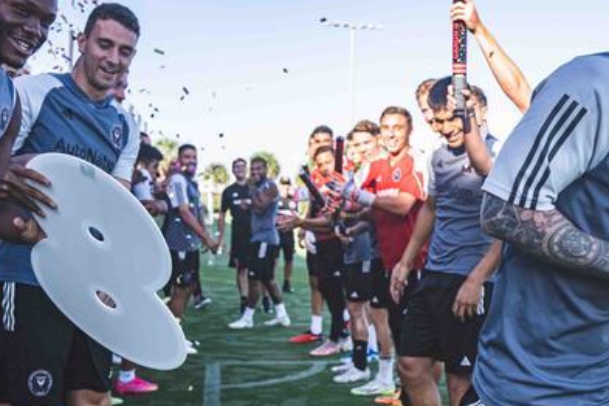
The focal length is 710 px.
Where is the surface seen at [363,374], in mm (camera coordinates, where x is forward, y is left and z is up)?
(7345, -619, -1792)

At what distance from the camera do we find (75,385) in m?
3.31

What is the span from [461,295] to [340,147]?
10.7ft

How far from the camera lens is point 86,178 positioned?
2579mm

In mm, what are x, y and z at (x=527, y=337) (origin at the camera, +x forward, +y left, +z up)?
(2014, -656, -395)

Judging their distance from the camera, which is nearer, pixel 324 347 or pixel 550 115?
pixel 550 115

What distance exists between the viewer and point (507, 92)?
13.6 feet

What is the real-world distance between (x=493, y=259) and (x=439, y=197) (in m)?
1.08

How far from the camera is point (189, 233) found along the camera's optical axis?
9.36 metres

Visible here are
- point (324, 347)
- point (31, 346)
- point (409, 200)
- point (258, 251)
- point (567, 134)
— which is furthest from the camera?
point (258, 251)

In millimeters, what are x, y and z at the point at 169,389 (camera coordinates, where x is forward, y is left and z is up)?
(6895, 1260, -1777)

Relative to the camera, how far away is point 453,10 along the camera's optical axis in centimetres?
332

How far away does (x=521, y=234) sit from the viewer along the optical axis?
1854 millimetres

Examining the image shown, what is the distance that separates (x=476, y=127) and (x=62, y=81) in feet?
6.98

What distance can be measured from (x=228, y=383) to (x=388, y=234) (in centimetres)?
246

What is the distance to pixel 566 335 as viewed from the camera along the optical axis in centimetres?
197

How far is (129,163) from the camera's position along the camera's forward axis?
373cm

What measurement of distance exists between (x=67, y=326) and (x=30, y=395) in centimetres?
31

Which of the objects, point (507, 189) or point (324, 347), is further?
point (324, 347)

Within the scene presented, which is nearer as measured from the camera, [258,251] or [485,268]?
[485,268]

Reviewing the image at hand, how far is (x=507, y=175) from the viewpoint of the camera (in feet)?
6.12

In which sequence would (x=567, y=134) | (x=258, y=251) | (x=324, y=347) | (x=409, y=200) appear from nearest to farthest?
(x=567, y=134)
(x=409, y=200)
(x=324, y=347)
(x=258, y=251)

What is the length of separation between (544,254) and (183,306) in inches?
301
